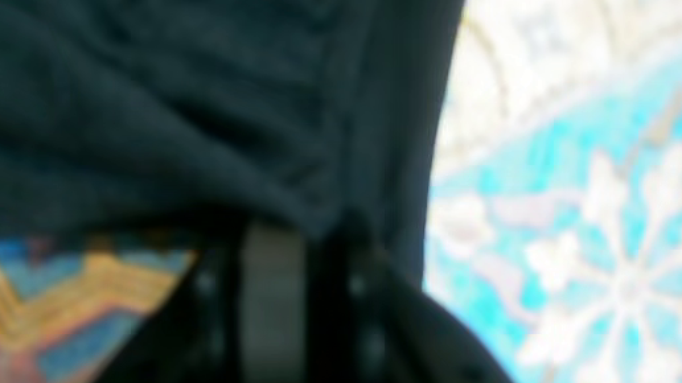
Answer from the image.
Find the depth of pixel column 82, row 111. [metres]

About 0.117 m.

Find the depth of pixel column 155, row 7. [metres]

About 0.125 m.

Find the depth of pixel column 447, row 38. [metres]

About 0.144 m.

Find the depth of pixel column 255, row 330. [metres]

About 0.095 m.

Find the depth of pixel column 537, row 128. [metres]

About 0.157 m.

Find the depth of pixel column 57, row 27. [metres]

About 0.119 m.

